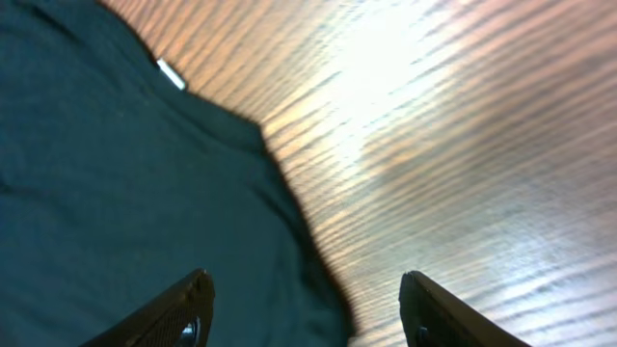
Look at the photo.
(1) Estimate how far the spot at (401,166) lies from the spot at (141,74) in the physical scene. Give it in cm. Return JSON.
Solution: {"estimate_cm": 20.6}
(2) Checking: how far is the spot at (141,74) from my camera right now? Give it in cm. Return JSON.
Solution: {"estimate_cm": 24.1}
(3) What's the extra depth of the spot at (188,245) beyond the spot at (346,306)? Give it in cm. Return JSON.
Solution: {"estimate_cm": 4.4}
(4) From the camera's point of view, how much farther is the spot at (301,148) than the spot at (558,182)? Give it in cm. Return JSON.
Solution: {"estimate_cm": 4.9}
